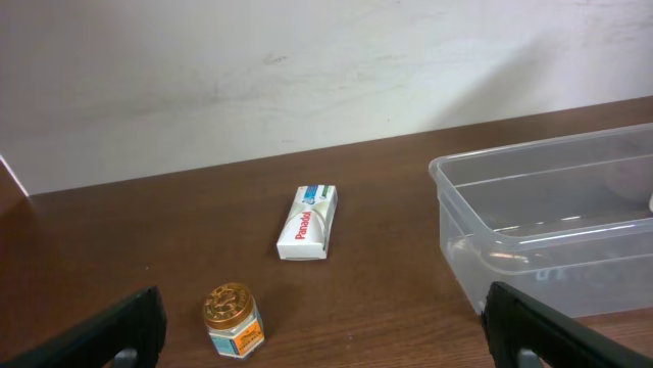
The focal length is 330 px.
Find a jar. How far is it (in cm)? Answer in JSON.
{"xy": [232, 317], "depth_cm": 24.7}
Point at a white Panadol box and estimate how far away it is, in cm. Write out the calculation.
Location: (302, 244)
Edge pixels: (288, 218), (330, 226)
Apparent size = √((330 - 288)² + (226 - 218)²) = 43 px
Real size ≈ 5.0 cm
Depth = focal length × real size / apparent size = 330 × 5.0 / 43 = 38.4 cm
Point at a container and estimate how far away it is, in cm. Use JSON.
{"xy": [547, 216], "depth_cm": 34.7}
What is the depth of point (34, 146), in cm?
58.2
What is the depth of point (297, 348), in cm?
27.2
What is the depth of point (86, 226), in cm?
49.3
